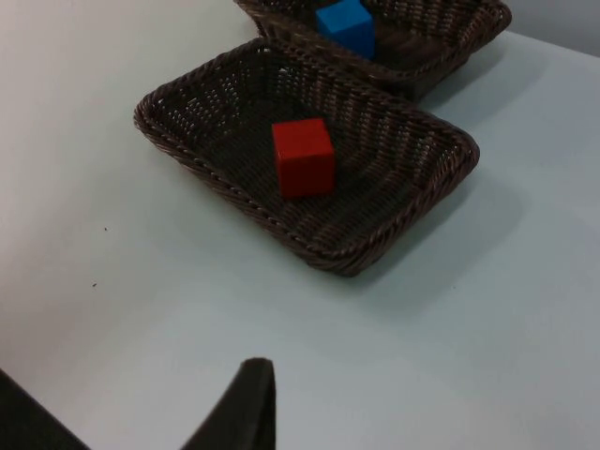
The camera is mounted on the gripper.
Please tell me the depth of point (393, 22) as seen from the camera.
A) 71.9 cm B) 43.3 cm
A
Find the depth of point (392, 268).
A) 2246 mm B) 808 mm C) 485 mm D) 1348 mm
C
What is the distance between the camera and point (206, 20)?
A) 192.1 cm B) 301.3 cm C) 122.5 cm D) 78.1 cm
D
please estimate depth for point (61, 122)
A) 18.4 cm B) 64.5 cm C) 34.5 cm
B
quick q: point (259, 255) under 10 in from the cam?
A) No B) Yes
A
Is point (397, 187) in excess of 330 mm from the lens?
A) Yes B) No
A
